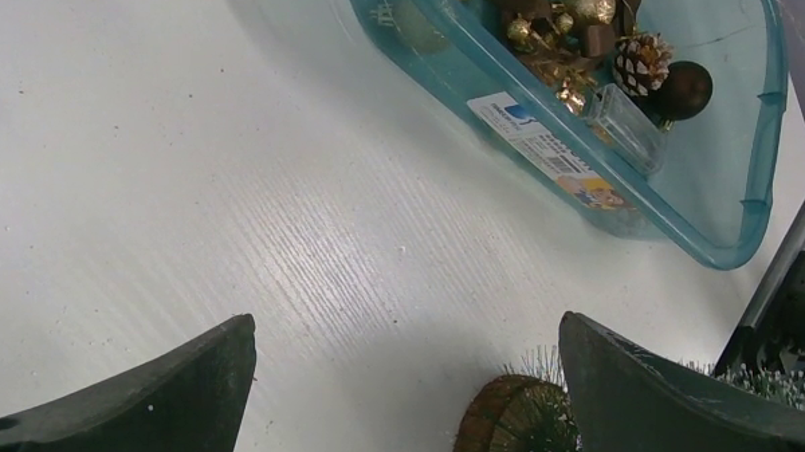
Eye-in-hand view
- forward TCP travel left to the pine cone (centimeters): 28
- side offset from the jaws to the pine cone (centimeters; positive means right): 17
